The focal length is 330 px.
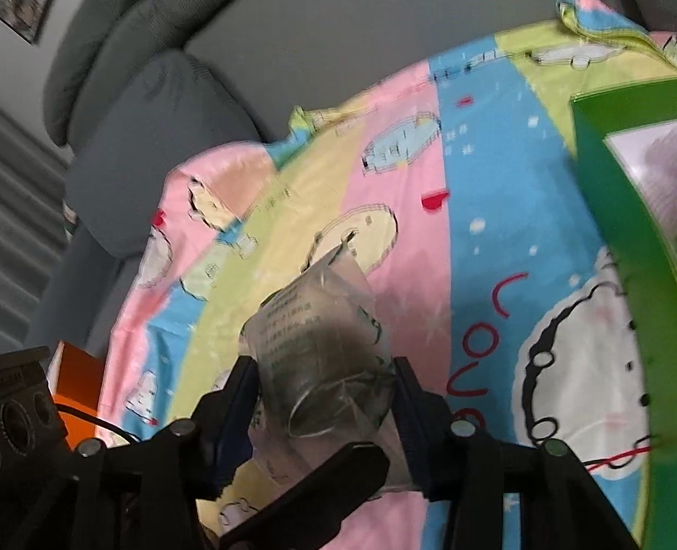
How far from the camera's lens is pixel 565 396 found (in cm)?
13.6

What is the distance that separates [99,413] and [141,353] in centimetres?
13.6

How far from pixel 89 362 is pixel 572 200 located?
0.813 m

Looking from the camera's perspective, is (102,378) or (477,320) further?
(102,378)

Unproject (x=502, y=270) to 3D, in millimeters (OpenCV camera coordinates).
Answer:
(111, -4, 202)

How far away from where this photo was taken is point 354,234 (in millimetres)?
322

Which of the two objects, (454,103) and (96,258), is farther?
(96,258)

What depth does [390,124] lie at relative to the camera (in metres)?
0.417

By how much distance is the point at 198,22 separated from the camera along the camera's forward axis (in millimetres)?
482

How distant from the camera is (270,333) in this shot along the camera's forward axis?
120 mm

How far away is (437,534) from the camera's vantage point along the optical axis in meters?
0.133

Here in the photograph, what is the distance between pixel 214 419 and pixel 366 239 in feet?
0.815

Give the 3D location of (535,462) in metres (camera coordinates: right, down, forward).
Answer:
(0.052, 0.048, 0.064)

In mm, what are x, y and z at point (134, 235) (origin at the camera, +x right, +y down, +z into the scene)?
(-530, -106, 735)

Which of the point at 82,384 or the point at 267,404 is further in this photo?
the point at 82,384

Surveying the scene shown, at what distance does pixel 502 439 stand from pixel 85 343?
1176 mm

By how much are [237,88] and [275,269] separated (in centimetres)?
46.4

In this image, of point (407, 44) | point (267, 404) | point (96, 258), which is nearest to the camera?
point (267, 404)

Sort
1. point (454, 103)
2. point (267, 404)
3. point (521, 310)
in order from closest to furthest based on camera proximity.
point (267, 404) → point (521, 310) → point (454, 103)

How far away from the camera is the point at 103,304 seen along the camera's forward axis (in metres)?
0.900

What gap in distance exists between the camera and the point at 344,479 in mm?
76

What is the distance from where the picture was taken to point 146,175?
57.4cm
